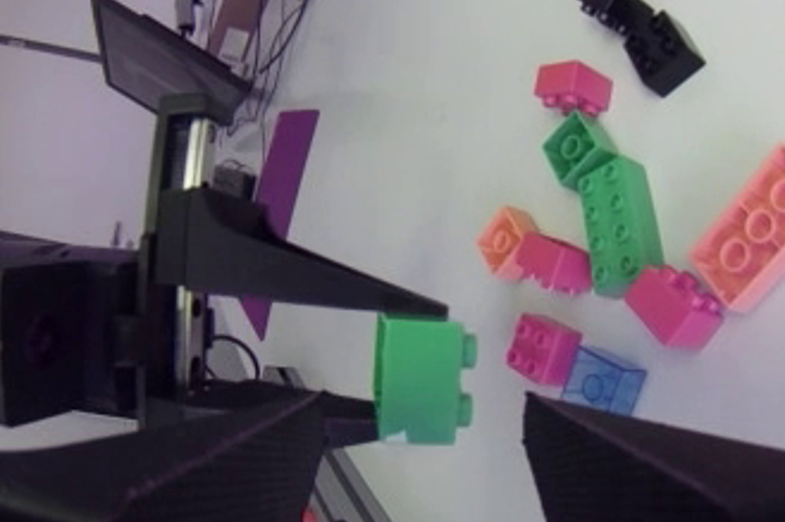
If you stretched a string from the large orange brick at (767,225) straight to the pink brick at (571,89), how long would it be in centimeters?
13
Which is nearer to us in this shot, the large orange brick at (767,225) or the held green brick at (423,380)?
held green brick
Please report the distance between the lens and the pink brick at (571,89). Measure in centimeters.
27
